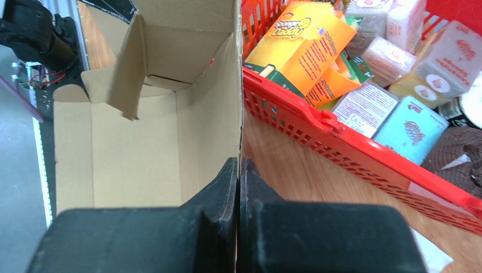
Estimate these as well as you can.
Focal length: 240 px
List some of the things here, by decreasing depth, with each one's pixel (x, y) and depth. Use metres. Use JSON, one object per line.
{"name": "white paper", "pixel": [435, 260], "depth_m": 0.403}
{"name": "pink soap bar", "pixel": [388, 63], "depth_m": 0.364}
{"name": "light blue box", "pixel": [412, 129], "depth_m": 0.345}
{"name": "orange cardboard box", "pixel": [299, 47], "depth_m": 0.283}
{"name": "red plastic basket", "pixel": [424, 191], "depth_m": 0.238}

